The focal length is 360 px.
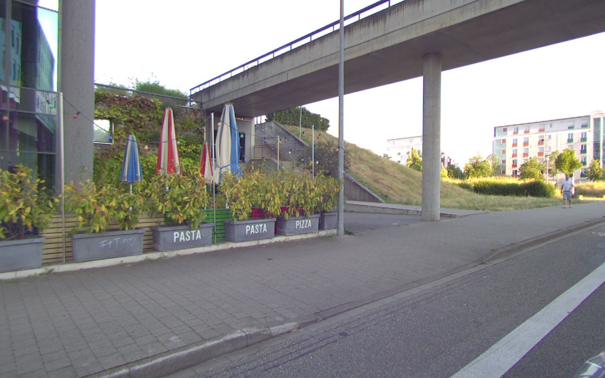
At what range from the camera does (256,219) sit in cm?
790

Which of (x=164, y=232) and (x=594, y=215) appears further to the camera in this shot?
(x=594, y=215)

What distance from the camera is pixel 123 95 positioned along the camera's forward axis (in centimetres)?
1859

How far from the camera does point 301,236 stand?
8.49 m

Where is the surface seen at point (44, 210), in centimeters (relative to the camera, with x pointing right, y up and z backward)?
(-368, -29, -523)

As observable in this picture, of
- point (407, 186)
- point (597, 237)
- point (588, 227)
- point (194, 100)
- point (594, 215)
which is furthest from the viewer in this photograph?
point (407, 186)

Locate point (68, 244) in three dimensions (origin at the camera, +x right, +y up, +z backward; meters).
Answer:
(-3.76, -0.85, -5.90)

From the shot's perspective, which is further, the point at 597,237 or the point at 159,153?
the point at 159,153

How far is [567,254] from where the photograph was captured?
722 cm

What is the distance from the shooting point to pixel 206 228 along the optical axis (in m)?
6.86

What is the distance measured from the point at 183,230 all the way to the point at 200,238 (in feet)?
1.12

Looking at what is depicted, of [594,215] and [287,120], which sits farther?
[287,120]

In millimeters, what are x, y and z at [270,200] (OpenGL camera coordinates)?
(-670, -240, -7745)

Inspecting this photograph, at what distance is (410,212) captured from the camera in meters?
14.9

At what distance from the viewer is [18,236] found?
5301 mm

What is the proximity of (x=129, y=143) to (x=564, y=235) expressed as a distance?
15909 mm

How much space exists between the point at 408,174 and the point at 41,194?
2677 cm

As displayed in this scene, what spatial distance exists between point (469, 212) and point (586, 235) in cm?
484

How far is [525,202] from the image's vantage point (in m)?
20.3

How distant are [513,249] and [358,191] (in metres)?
13.6

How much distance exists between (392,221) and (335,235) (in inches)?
141

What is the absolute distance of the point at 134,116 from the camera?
61.8 ft

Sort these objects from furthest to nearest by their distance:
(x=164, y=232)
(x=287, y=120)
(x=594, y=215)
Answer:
(x=287, y=120), (x=594, y=215), (x=164, y=232)
